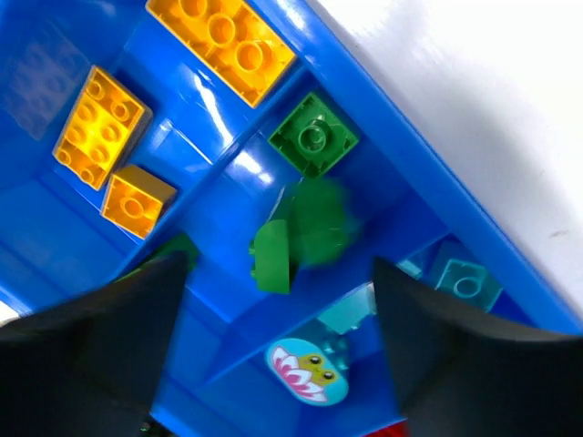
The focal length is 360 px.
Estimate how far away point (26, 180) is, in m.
0.22
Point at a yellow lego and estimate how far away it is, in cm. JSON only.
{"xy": [107, 120], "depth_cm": 19.0}
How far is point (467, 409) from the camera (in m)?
0.07
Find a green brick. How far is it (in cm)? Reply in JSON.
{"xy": [312, 137], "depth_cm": 17.3}
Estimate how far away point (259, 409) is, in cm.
23.8
